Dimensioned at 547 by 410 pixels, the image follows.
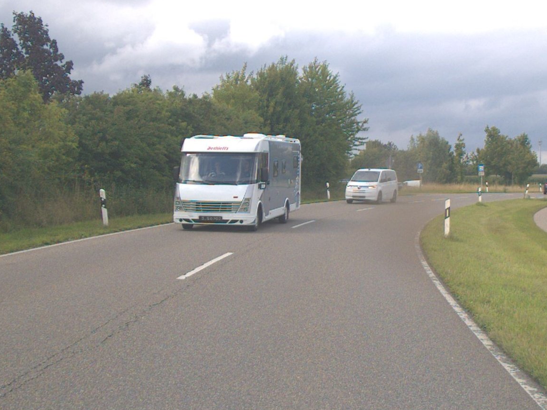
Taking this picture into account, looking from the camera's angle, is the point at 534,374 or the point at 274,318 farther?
the point at 274,318

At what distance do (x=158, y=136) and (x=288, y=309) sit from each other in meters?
25.0

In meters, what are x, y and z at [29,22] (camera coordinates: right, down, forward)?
(-11.85, -8.47, 37.68)

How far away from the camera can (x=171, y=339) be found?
7246mm

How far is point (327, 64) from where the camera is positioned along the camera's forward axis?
5504cm

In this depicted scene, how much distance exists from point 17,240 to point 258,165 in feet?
26.5

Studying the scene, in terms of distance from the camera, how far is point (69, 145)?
2567cm

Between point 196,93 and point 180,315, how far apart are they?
30.3 m

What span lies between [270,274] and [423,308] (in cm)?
343

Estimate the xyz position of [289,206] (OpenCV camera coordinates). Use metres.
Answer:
(0.51, 0.06, 25.08)

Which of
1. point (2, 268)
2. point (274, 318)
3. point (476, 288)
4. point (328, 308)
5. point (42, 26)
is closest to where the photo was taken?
point (274, 318)

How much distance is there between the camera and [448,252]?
1540cm

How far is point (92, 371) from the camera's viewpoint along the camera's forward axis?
6085 millimetres

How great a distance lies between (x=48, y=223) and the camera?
21.3 meters

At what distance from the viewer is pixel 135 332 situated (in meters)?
7.55

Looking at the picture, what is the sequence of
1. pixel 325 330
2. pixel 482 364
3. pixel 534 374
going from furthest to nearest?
pixel 325 330
pixel 482 364
pixel 534 374

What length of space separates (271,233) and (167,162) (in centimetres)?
1378

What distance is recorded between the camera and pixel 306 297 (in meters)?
9.74

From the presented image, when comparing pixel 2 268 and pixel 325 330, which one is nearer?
pixel 325 330

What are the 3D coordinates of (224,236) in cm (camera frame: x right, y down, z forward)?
(-119, 74, 1887)

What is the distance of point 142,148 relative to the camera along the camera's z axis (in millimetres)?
29067

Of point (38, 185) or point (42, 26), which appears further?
point (42, 26)

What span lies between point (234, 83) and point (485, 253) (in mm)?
39264
